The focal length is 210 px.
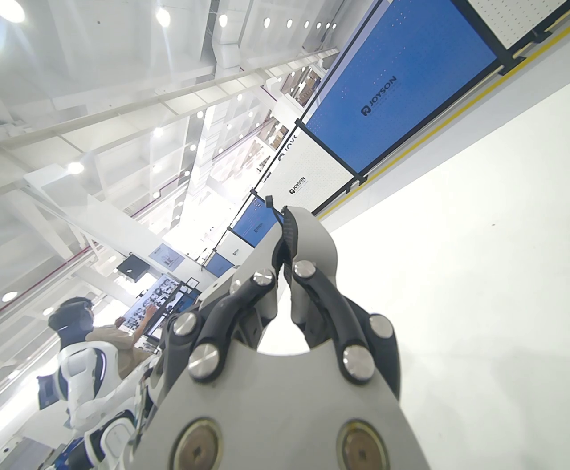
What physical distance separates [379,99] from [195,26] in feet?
24.026

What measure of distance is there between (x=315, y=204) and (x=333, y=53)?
439.71 inches

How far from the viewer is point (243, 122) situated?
878.4 centimetres

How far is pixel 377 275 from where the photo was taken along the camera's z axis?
37.0cm

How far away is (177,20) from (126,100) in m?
2.693

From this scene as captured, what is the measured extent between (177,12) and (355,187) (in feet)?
24.118

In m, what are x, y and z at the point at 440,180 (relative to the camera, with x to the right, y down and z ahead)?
(0.297, -0.085, 0.393)

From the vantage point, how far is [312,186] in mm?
2779

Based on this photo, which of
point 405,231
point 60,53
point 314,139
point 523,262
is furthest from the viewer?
point 60,53

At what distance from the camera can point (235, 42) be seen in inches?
284.48

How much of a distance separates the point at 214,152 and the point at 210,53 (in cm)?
335.9

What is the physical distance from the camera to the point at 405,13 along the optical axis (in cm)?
157.2

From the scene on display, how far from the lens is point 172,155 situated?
7.393 m

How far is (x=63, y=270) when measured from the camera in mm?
6467

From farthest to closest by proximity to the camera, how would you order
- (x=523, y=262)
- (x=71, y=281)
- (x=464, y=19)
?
(x=71, y=281) → (x=464, y=19) → (x=523, y=262)

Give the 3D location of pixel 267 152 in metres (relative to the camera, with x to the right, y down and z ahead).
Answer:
(-0.884, -3.174, 8.891)

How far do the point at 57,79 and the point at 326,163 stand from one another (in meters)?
6.641

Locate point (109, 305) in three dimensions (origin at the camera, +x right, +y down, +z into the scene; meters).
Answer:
(-6.240, 2.864, 6.842)

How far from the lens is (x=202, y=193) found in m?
8.213

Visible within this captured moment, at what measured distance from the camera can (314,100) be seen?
2.175 metres

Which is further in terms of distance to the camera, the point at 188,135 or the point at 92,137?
the point at 188,135

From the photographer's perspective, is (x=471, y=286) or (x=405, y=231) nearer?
(x=471, y=286)
